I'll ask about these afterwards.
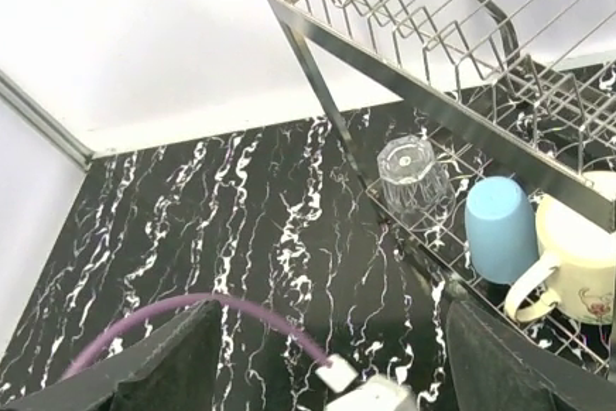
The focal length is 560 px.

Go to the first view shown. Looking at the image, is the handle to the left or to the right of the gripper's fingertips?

right

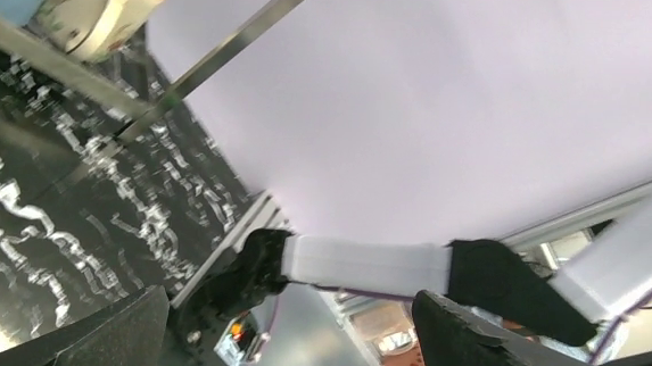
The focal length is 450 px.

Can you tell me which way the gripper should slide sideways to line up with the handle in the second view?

left

